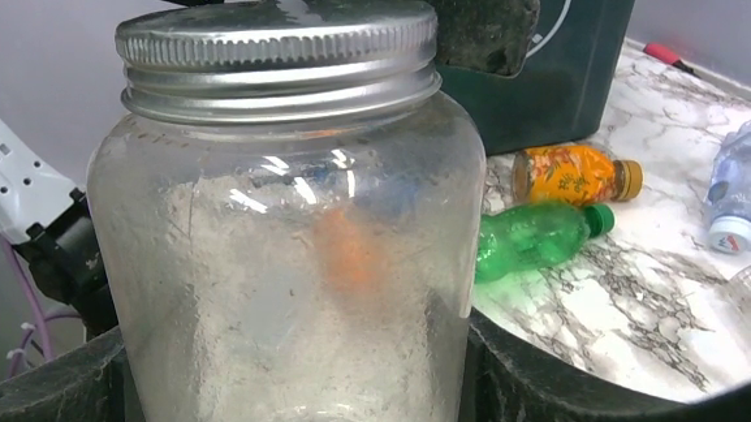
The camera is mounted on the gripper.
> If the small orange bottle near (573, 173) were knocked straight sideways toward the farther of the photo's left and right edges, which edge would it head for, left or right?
left
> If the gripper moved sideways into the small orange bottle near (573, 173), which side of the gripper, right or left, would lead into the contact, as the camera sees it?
right
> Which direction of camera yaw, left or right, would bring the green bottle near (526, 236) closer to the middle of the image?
right
